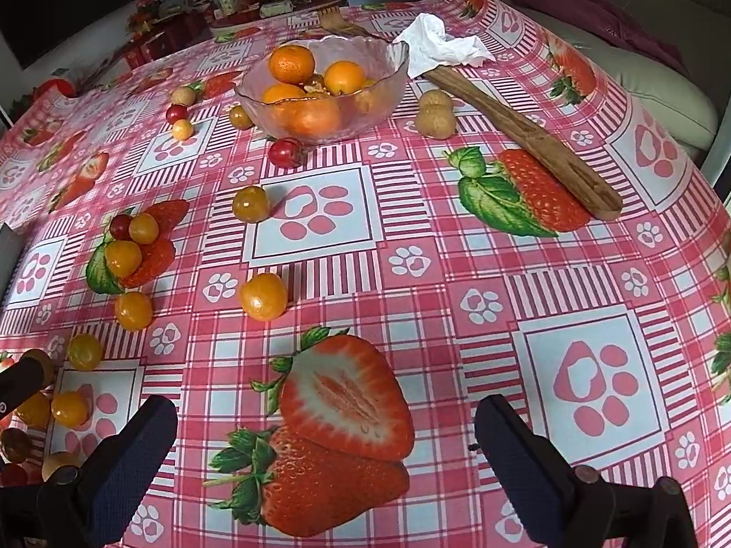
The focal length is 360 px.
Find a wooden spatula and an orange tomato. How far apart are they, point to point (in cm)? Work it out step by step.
Wooden spatula: pixel (597, 196), depth ≈ 15.7 cm
Orange tomato: pixel (264, 295), depth ≈ 15.7 cm
Offset across the image ≈ 19.7 cm
Depth offset = 15.7 − 15.7 = 0.0 cm
Total distance = √(offset across the image² + depth offset²) = √(19.7² + 0.0²) = 19.7 cm
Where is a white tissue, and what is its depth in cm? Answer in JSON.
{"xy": [427, 40], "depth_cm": 24.9}
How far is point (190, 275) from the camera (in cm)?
19.1
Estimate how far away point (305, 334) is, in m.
0.159
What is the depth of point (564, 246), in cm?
15.6
